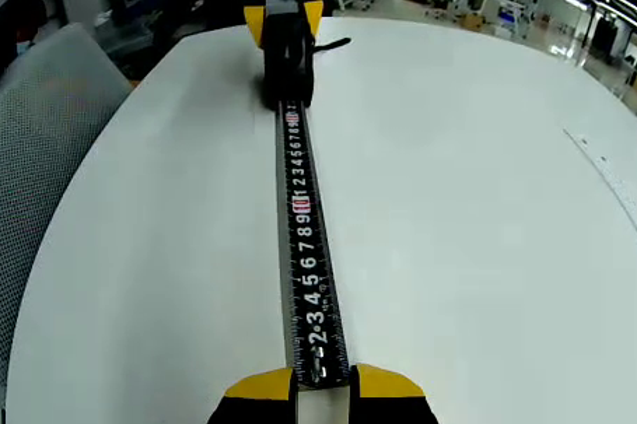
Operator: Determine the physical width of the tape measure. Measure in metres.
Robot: 0.024
